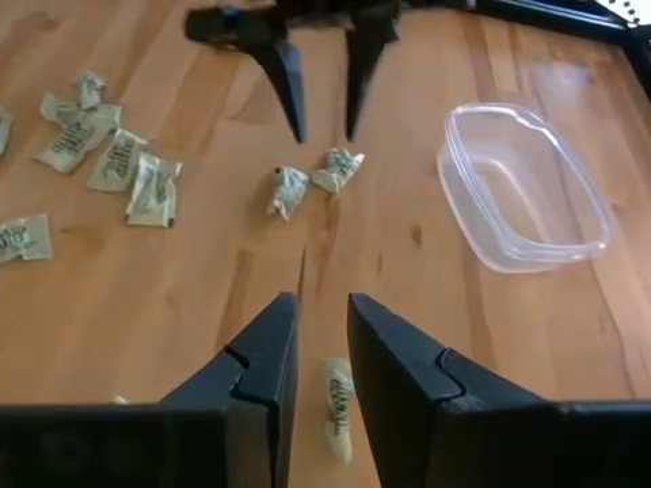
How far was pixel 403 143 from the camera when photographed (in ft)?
1.306

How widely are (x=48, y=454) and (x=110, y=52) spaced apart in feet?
1.449

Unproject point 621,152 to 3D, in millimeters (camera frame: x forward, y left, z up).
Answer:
(455, -290, 90)

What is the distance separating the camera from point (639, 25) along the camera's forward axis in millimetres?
564

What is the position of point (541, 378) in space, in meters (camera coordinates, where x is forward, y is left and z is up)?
(0.296, -0.139, -0.087)

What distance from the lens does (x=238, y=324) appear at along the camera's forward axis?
0.272 metres

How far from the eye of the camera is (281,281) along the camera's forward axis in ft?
0.969

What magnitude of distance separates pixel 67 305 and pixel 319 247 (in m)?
0.168

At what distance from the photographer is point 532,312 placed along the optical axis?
32.4 centimetres

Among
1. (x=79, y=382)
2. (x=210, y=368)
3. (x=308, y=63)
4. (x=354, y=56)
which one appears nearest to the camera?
(x=210, y=368)

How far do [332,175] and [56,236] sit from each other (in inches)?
8.08

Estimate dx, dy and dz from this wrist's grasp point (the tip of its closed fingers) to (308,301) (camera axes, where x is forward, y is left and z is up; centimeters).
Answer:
(18.2, 1.3, -2.0)

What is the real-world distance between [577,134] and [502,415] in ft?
1.597

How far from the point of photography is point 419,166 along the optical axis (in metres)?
0.385

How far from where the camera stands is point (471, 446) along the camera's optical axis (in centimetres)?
5.5

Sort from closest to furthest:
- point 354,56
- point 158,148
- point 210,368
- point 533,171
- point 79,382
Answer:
point 210,368 < point 79,382 < point 354,56 < point 158,148 < point 533,171

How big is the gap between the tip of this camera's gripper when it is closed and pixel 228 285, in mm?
187

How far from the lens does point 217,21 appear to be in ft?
0.934

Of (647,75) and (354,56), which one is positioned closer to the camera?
(354,56)

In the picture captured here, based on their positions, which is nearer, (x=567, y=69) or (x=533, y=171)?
(x=533, y=171)

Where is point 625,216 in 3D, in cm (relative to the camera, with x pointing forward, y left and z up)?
(40.2, -26.0, 2.4)

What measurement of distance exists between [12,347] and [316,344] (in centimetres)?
17.6

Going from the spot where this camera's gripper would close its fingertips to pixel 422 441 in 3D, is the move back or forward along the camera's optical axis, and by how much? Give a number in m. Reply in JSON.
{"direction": "back", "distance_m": 0.042}

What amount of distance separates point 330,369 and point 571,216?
0.256 m

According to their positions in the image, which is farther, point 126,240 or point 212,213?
point 212,213

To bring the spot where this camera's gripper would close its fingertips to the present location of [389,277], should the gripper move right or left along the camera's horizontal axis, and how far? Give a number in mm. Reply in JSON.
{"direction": "right", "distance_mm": 43}

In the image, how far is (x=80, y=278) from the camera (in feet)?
0.869
